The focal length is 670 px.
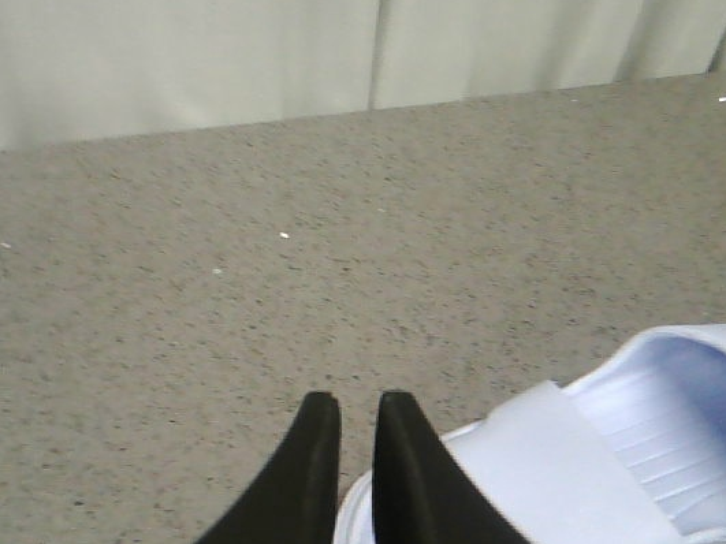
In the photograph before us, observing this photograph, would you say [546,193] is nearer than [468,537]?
No

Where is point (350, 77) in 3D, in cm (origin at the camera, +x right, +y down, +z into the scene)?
(-0.9, -14.6, 50.0)

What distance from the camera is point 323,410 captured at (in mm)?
103

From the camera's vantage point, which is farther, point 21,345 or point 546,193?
point 546,193

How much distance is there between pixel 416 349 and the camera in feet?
1.21

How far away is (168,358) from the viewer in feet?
1.12

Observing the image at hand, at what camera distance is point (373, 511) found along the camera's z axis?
0.366 ft

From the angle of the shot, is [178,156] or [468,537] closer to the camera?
[468,537]

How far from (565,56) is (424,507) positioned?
1.884ft

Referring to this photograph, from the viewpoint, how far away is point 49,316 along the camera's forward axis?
347 millimetres

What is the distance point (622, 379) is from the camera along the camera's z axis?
0.32 m

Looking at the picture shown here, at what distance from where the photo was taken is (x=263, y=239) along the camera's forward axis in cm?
40.9

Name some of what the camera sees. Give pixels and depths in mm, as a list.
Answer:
- slipper (607, 483): 262 mm

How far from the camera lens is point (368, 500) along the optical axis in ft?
0.90

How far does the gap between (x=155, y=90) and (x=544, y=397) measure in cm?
31.8

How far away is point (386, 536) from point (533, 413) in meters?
0.20

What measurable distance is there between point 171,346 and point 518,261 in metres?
0.22

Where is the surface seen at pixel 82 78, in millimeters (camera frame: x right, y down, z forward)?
(-176, -122, 423)
